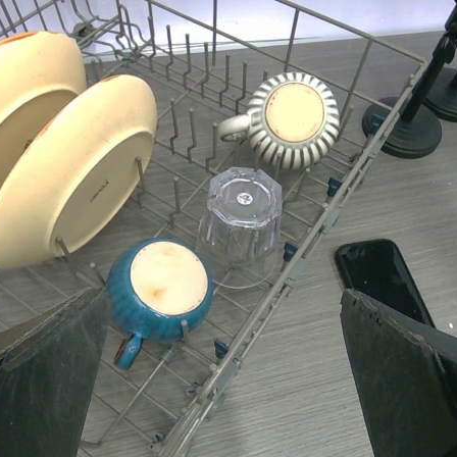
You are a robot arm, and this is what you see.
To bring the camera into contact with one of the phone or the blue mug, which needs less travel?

the blue mug

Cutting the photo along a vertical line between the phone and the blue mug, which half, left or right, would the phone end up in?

right

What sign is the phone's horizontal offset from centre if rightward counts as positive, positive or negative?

positive

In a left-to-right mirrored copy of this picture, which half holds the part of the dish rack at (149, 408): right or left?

right

